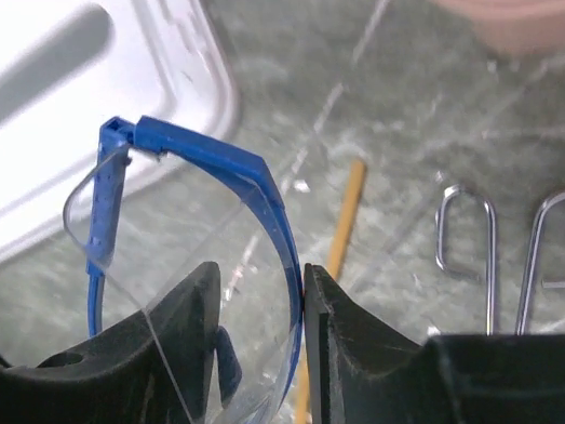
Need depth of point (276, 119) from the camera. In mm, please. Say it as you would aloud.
two hundred ninety millimetres

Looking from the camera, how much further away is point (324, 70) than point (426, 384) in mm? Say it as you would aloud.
two hundred forty millimetres

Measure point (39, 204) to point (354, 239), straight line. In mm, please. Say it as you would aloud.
two hundred thirty-nine millimetres

